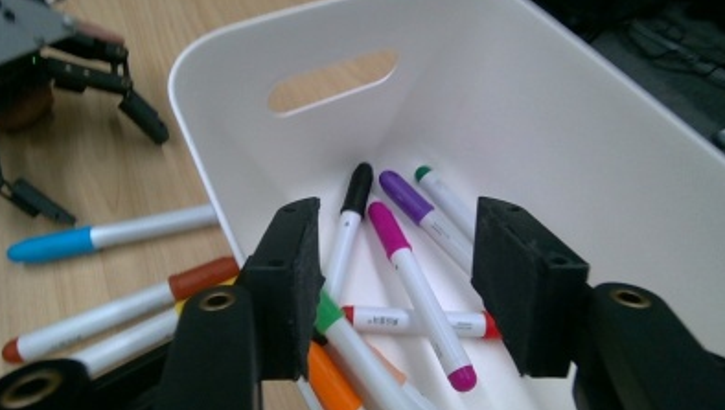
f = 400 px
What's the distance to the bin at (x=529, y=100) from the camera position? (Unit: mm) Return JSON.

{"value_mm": 225}

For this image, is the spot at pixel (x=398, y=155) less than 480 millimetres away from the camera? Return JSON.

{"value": true}

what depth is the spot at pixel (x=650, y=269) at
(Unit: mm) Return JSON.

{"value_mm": 205}

